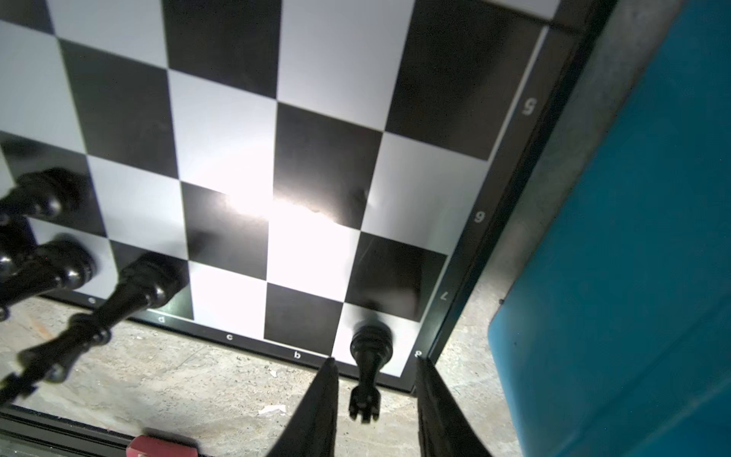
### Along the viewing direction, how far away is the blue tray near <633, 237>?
About 2.6 inches

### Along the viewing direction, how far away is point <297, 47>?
About 2.7 inches

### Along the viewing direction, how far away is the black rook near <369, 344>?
About 4.1 inches

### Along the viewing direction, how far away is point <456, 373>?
About 5.4 inches

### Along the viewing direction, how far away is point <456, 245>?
About 3.5 inches

